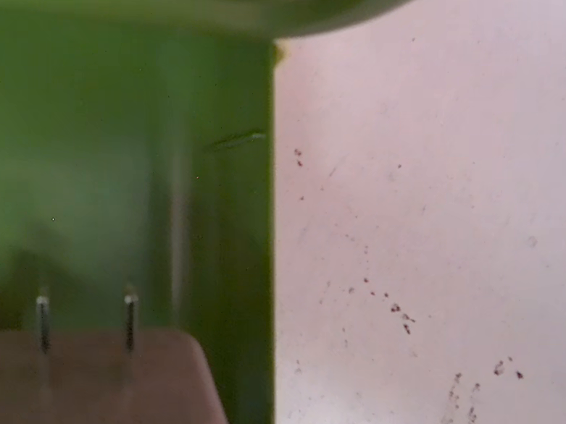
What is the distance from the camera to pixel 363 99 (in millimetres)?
205

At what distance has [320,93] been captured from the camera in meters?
0.196

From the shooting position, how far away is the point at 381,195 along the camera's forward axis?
0.207 m

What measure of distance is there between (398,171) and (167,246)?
0.097m

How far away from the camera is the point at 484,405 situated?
22.5 cm

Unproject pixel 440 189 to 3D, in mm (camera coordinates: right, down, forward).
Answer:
(55, -9, 220)

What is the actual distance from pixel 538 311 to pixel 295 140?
0.117m

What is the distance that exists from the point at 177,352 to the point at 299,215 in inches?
4.39

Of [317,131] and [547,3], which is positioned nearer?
[317,131]

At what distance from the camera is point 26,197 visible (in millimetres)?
133

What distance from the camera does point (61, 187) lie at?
13.9 cm

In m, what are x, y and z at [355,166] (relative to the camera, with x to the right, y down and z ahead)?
(0.024, -0.016, 0.202)

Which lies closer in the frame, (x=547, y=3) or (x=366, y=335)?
(x=366, y=335)

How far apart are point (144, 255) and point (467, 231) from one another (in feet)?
0.426

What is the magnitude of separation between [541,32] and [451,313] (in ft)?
0.384

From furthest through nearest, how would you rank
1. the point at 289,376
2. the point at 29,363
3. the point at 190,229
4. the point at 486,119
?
the point at 486,119 → the point at 289,376 → the point at 190,229 → the point at 29,363

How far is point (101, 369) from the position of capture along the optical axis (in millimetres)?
74

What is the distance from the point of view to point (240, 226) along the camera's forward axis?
0.140 metres

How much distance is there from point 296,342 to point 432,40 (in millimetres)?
123

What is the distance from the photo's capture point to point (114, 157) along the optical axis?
148 millimetres

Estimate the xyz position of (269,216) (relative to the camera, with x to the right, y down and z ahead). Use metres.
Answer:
(-0.004, 0.001, 0.130)

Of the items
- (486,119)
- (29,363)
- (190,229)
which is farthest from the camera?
(486,119)

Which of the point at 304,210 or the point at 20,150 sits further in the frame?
the point at 304,210
